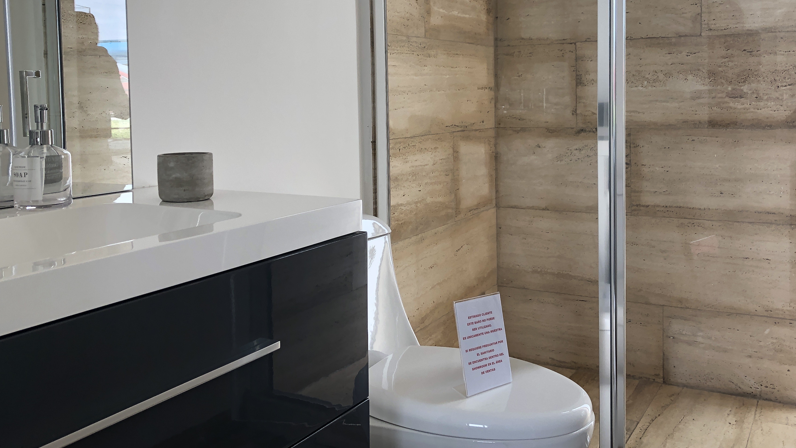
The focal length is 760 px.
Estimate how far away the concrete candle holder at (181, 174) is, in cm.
126.8
